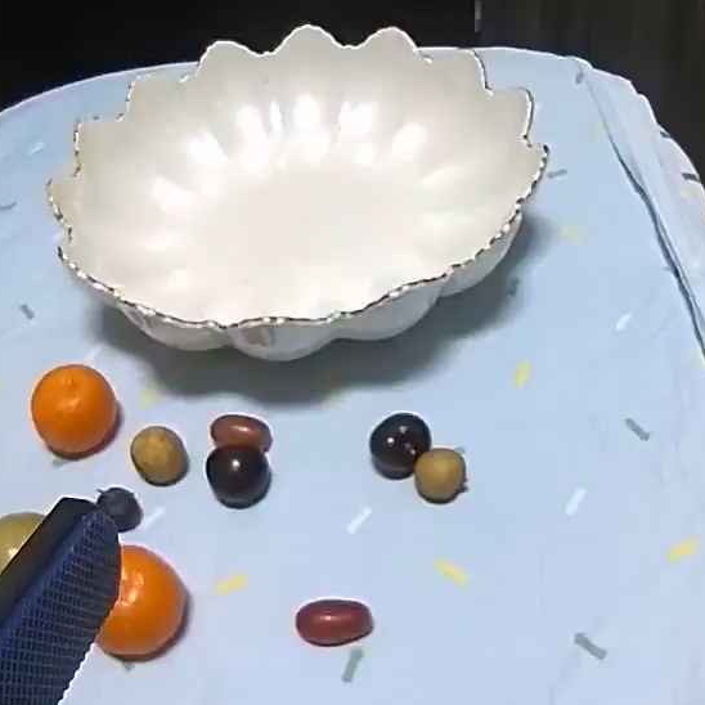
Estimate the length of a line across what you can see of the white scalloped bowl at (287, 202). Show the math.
Real size ≈ 27.2 cm
Edge pixels: (62, 241), (534, 141)
Apparent size = √((534 - 62)² + (241 - 141)²) = 482 px
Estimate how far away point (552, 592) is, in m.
0.309
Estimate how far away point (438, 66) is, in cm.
51.8
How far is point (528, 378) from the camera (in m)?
0.395
